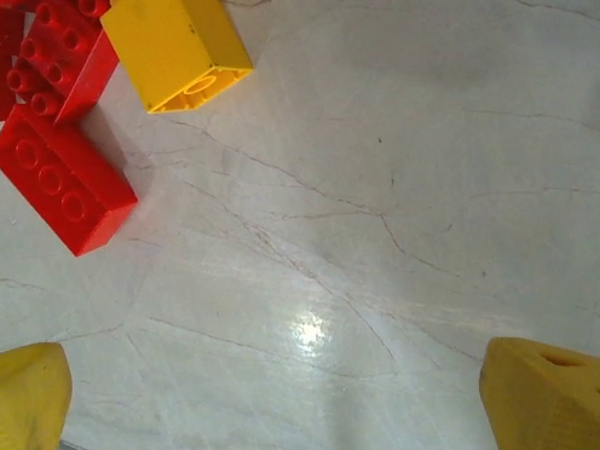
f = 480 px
The left/right gap between the gripper fingers and the red lego at pixel (52, 165) measures 0.093 m left.
Pointing the fingers straight at the yellow lego at pixel (173, 38) calls for a shift of 0.033 m left and 0.048 m up.
Along where the gripper points, the separation between its tips and the red lego at pixel (52, 165) is 0.116 m.
